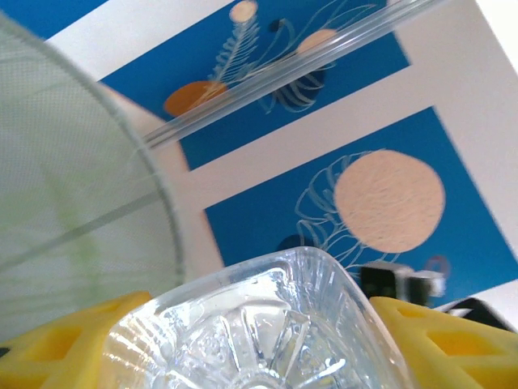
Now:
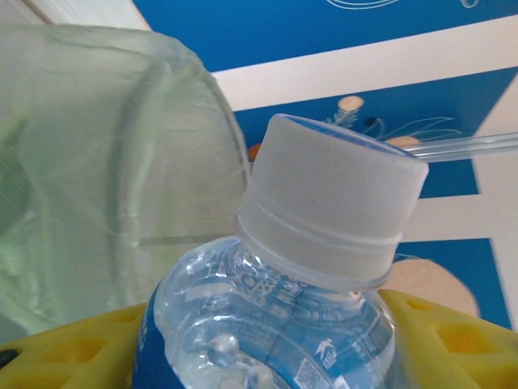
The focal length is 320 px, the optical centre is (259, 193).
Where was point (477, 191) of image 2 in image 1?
[408, 64]
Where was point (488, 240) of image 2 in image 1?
[431, 108]
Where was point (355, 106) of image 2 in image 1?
[250, 13]
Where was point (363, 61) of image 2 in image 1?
out of view
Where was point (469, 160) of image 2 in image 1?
[392, 34]
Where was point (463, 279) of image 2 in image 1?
[419, 156]
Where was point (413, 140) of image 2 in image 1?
[329, 32]
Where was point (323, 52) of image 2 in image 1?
out of view
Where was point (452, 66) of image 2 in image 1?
out of view
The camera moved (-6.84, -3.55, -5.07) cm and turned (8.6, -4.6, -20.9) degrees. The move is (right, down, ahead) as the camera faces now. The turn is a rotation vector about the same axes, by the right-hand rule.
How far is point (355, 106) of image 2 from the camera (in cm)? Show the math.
Match in image 1: (250, 13)
Lens distortion: small
Corrected for the turn = (250, 13) rotated by (-8.6, 4.6, 20.9) degrees = (328, 82)
Disparity in x = 328 - 355 = -27 px
Pixels from centre = 328 - 259 = 69 px
Depth = (focal length * move right - pixels from centre * move ahead) / disparity = (320 * (-6.84) - 69 * (-5.07)) / (-27) = (-2188.8 - (-349.83)) / (-27) = -1838.97 / (-27) = 68.1 cm
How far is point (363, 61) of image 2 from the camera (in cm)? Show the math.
Match in image 1: out of view, so can't triangulate
Depth by eye ≈ 56.2 cm
